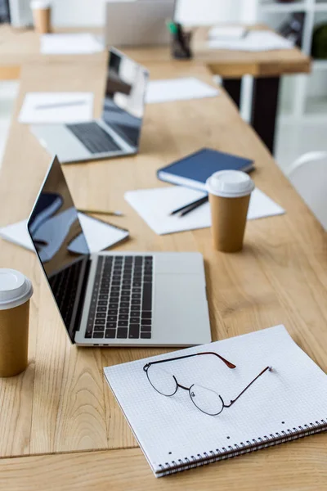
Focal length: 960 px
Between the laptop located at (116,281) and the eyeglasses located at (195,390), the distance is 0.31 metres.
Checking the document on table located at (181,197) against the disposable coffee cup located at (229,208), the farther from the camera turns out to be the document on table.
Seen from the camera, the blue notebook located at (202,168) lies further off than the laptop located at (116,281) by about 0.41 metres.
